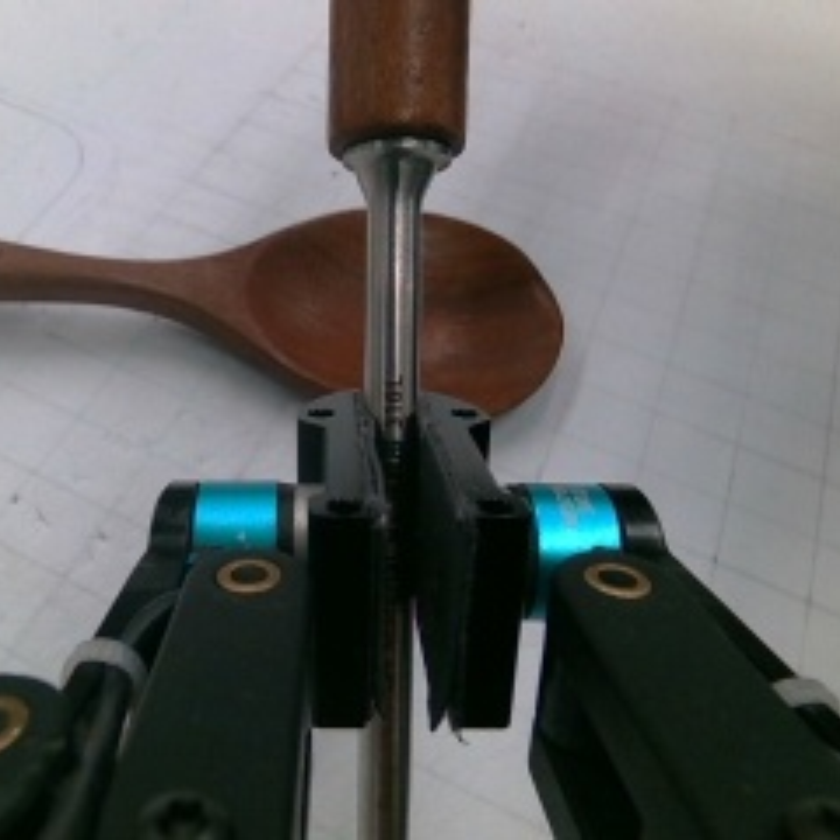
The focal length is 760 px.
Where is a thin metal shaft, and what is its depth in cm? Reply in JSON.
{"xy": [397, 166], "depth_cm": 10.8}
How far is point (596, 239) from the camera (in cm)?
25.6
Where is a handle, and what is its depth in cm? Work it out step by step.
Pixel: (397, 96)
Edges: (330, 78), (463, 78)
Size in the image = 463 - 330 = 133 px
Real size ~ 2.0 cm
Depth = focal length * real size / size in the image = 760 * 2.0 / 133 = 11.4 cm
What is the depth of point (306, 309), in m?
0.211
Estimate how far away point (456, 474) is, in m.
0.086
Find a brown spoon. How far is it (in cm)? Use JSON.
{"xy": [267, 295], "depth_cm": 21.0}
